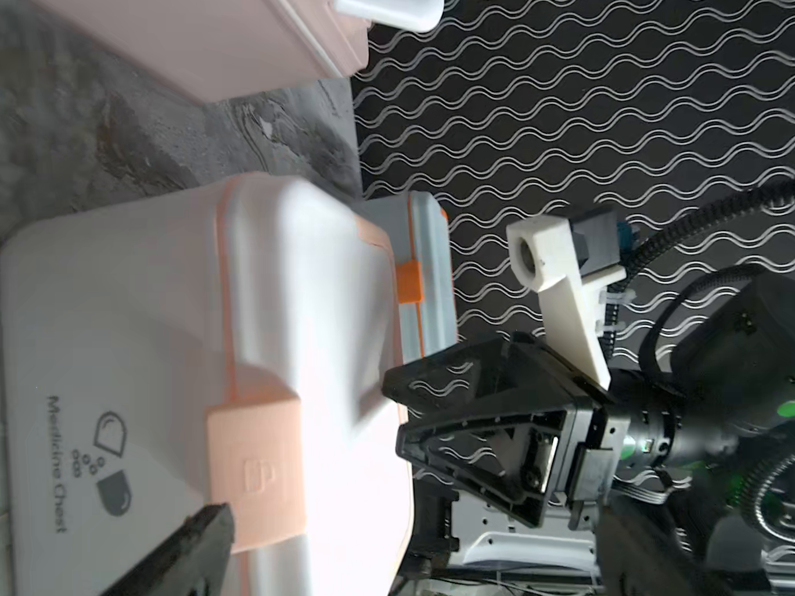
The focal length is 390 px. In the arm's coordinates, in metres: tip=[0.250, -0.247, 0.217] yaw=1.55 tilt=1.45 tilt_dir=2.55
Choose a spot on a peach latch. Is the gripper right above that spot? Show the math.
Peach latch: pixel (254, 476)
Going straight down, the gripper lands: left of the image
Gap right in the image ≈ 0.023 m
Gap up in the image ≈ 0.016 m
Image right, in the arm's axes = (cos(yaw), sin(yaw)) = (cos(1.55), sin(1.55)) = (0.021, 1.000)
Image up, in the arm's axes = (-sin(yaw), cos(yaw)) = (-1.000, 0.021)
Move = gap right × image right + gap up × image up = 0.023 × (0.021, 1.000) + 0.016 × (-1.000, 0.021) = (-0.016, 0.023) m
New position = tip + move = (0.250, -0.247) + (-0.016, 0.023) = (0.234, -0.224) m
Length of the move = √((-0.016)² + 0.023²) = 0.028 m
Lined up (within 0.02 m)? 0.028 ≥ 0.02, so no
